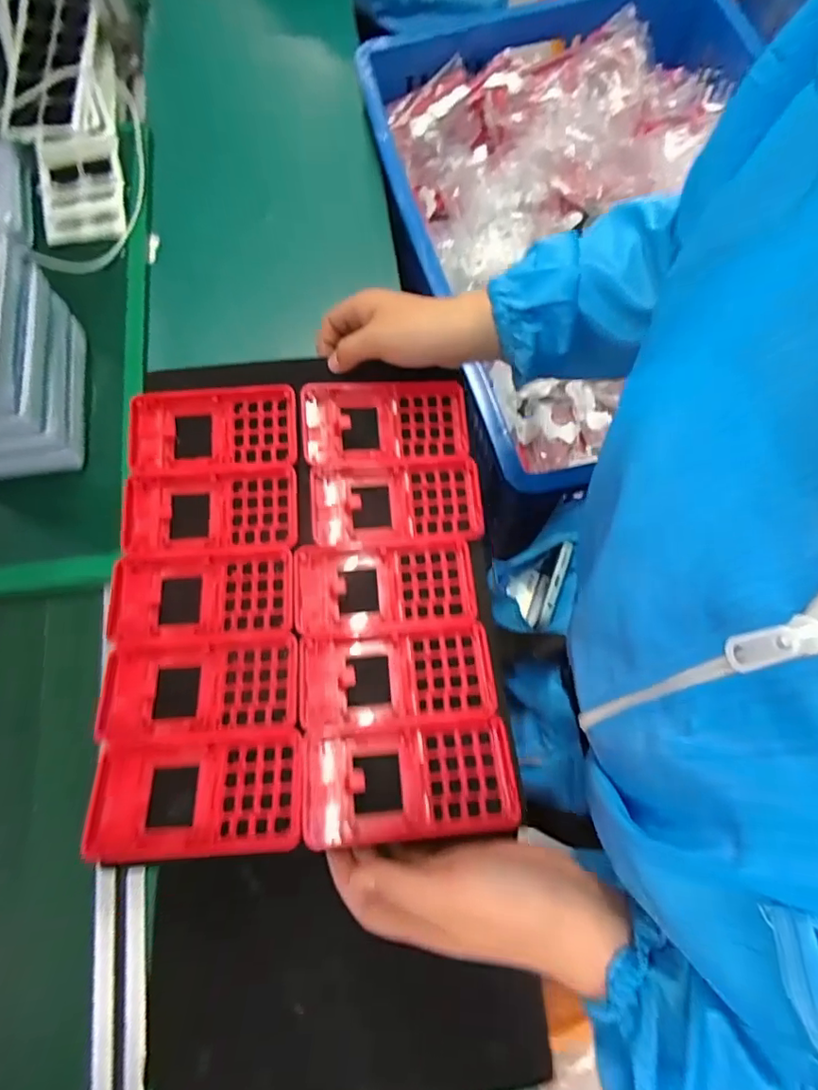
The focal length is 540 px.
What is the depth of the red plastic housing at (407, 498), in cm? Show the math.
Edge pixels: (310, 511), (480, 499)
Real span: about 12.6 cm
Span in pixels = sqrt((480 - 310)^2 + (511 - 499)^2) = 170 px
Distance = focal length * real span / span in pixels = 540 * 12.6 / 170 = 40.0 cm
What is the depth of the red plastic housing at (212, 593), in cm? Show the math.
Edge pixels: (109, 602), (292, 595)
Real span: about 12.7 cm
Span in pixels = sqrt((292 - 109)^2 + (602 - 595)^2) = 183 px
Distance = focal length * real span / span in pixels = 540 * 12.7 / 183 = 37.5 cm
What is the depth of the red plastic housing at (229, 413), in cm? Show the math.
Edge pixels: (128, 435), (296, 426)
Real span: about 12.7 cm
Span in pixels = sqrt((296 - 128)^2 + (435 - 426)^2) = 168 px
Distance = focal length * real span / span in pixels = 540 * 12.7 / 168 = 40.8 cm
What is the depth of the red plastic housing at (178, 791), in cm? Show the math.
Edge pixels: (87, 808), (302, 794)
Real span: about 12.7 cm
Span in pixels = sqrt((302 - 87)^2 + (808 - 794)^2) = 215 px
Distance = focal length * real span / span in pixels = 540 * 12.7 / 215 = 31.9 cm
